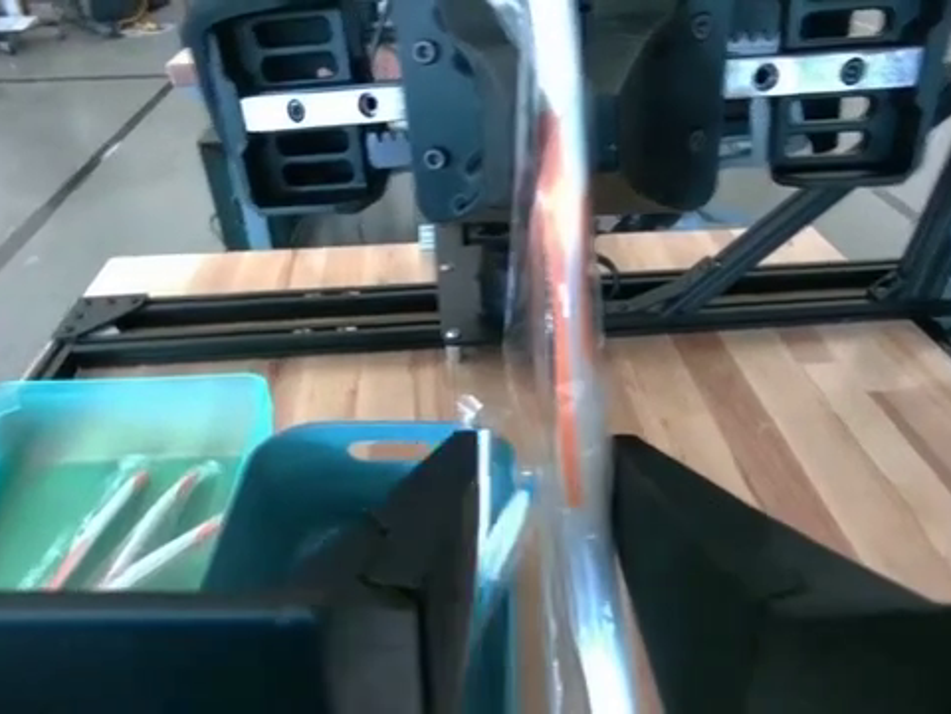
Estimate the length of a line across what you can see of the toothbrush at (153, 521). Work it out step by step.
Actual size ~ 9.5 cm
Endpoints: (103, 576), (211, 460)
Size in pixels = sqrt((211 - 103)**2 + (576 - 460)**2) = 158 px
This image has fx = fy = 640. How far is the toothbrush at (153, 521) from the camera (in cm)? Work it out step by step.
Depth = focal length * actual size / size in pixels = 640 * 9.5 / 158 = 38.5 cm
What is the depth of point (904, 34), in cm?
15.9
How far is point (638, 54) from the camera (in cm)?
13.1
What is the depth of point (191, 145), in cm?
336.8
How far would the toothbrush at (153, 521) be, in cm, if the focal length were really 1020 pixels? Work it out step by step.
Depth = focal length * actual size / size in pixels = 1020 * 9.5 / 158 = 61.3 cm
